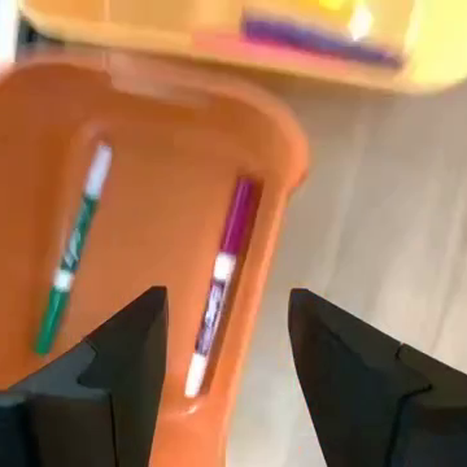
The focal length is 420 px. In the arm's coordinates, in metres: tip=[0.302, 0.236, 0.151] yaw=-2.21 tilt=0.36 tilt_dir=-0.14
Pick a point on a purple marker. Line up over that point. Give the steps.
Purple marker: pixel (221, 280)
Spot straight below the gripper: (255, 270)
Error right in the image ≈ -0.021 m
Error up in the image ≈ -0.011 m
Image right, in the arm's axes = (cos(yaw), sin(yaw)) = (cos(-2.21), sin(-2.21)) = (-0.597, -0.803)
Image up, in the arm's axes = (-sin(yaw), cos(yaw)) = (0.803, -0.597)
Move = error right × image right + error up × image up = -0.021 × (-0.597, -0.803) + (-0.011) × (0.803, -0.597) = (0.004, 0.023) m
Target = tip + move = (0.302, 0.236) + (0.004, 0.023) = (0.306, 0.259) m
Distance to move = √(0.004² + 0.023²) = 0.023 m
Lined up before the move (within 0.02 m)? 0.023 ≥ 0.02, so no
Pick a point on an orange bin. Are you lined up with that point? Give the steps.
Orange bin: pixel (12, 195)
Spot straight below the gripper: (255, 270)
Error right in the image ≈ -0.120 m
Error up in the image ≈ 0.038 m
Image right, in the arm's axes = (cos(yaw), sin(yaw)) = (cos(-2.21), sin(-2.21)) = (-0.597, -0.803)
Image up, in the arm's axes = (-sin(yaw), cos(yaw)) = (0.803, -0.597)
Move = error right × image right + error up × image up = -0.120 × (-0.597, -0.803) + 0.038 × (0.803, -0.597) = (0.102, 0.074) m
Target = tip + move = (0.302, 0.236) + (0.102, 0.074) = (0.404, 0.310) m
Distance to move = √(0.102² + 0.074²) = 0.126 m
Lined up (within 0.02 m)? 0.126 ≥ 0.02, so no
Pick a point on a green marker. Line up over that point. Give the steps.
Green marker: pixel (70, 253)
Spot straight below the gripper: (255, 270)
Error right in the image ≈ -0.111 m
Error up in the image ≈ 0.005 m
Image right, in the arm's axes = (cos(yaw), sin(yaw)) = (cos(-2.21), sin(-2.21)) = (-0.597, -0.803)
Image up, in the arm's axes = (-sin(yaw), cos(yaw)) = (0.803, -0.597)
Move = error right × image right + error up × image up = -0.111 × (-0.597, -0.803) + 0.005 × (0.803, -0.597) = (0.070, 0.086) m
Target = tip + move = (0.302, 0.236) + (0.070, 0.086) = (0.372, 0.322) m
Distance to move = √(0.070² + 0.086²) = 0.111 m
Lined up before the move (within 0.02 m)? 0.111 ≥ 0.02, so no
